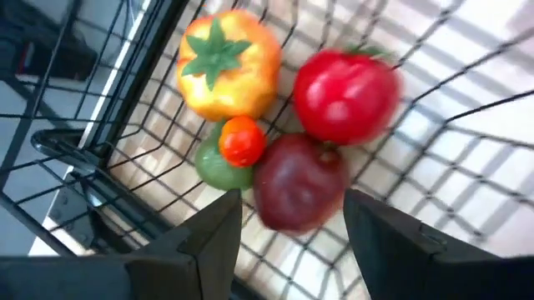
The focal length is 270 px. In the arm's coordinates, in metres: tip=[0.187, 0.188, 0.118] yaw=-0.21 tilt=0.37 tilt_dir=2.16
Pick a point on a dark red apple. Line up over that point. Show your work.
Dark red apple: pixel (301, 170)
Where the gripper would land: (314, 172)
Offset right in the image ≈ -0.008 m
Offset up in the image ≈ 0.001 m
Image right, in the arm's axes = (cos(yaw), sin(yaw)) = (cos(-0.21), sin(-0.21)) = (0.978, -0.208)
Image up, in the arm's axes = (-sin(yaw), cos(yaw)) = (0.208, 0.978)
Move = offset right × image right + offset up × image up = -0.008 × (0.978, -0.208) + 0.001 × (0.208, 0.978) = (-0.008, 0.003) m
Target = tip + move = (0.187, 0.188) + (-0.008, 0.003) = (0.179, 0.191) m
Distance to move = √((-0.008)² + 0.003²) = 0.009 m
Lined up before the move (within 0.02 m)? 0.009 < 0.02, so yes
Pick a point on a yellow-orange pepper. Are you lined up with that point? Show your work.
Yellow-orange pepper: pixel (230, 51)
Where the gripper would land: (314, 172)
Offset right in the image ≈ -0.054 m
Offset up in the image ≈ 0.079 m
Image right, in the arm's axes = (cos(yaw), sin(yaw)) = (cos(-0.21), sin(-0.21)) = (0.978, -0.208)
Image up, in the arm's axes = (-sin(yaw), cos(yaw)) = (0.208, 0.978)
Move = offset right × image right + offset up × image up = -0.054 × (0.978, -0.208) + 0.079 × (0.208, 0.978) = (-0.036, 0.088) m
Target = tip + move = (0.187, 0.188) + (-0.036, 0.088) = (0.151, 0.276) m
Distance to move = √((-0.036)² + 0.088²) = 0.095 m
Lined up (within 0.02 m)? 0.095 ≥ 0.02, so no
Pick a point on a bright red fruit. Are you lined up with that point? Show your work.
Bright red fruit: pixel (347, 84)
Where the gripper would land: (314, 172)
Offset right in the image ≈ 0.020 m
Offset up in the image ≈ 0.054 m
Image right, in the arm's axes = (cos(yaw), sin(yaw)) = (cos(-0.21), sin(-0.21)) = (0.978, -0.208)
Image up, in the arm's axes = (-sin(yaw), cos(yaw)) = (0.208, 0.978)
Move = offset right × image right + offset up × image up = 0.020 × (0.978, -0.208) + 0.054 × (0.208, 0.978) = (0.031, 0.049) m
Target = tip + move = (0.187, 0.188) + (0.031, 0.049) = (0.218, 0.237) m
Distance to move = √(0.031² + 0.049²) = 0.058 m
Lined up (within 0.02 m)? 0.058 ≥ 0.02, so no
